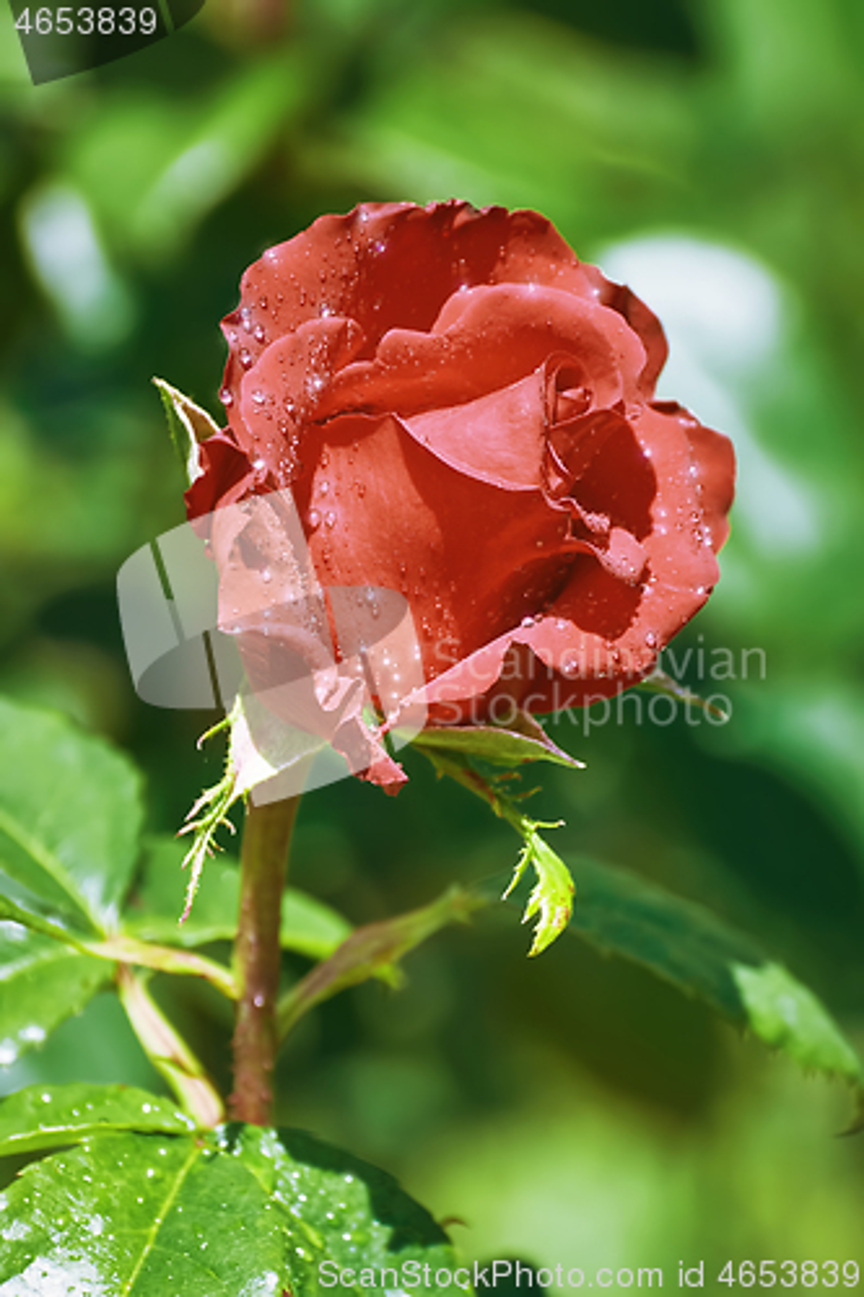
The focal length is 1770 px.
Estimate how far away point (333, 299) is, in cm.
24.4
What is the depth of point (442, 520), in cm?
23.7
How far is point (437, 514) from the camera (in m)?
0.237
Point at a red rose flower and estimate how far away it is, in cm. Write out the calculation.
Pixel: (468, 457)
Endpoints: (276, 250), (655, 660)
Apparent size = √((655 - 276)² + (660 - 250)²) = 558 px
Real size ≈ 7.6 cm
Distance from the camera = focal length · real size / apparent size = 1770 · 7.6 / 558 = 24.1 cm
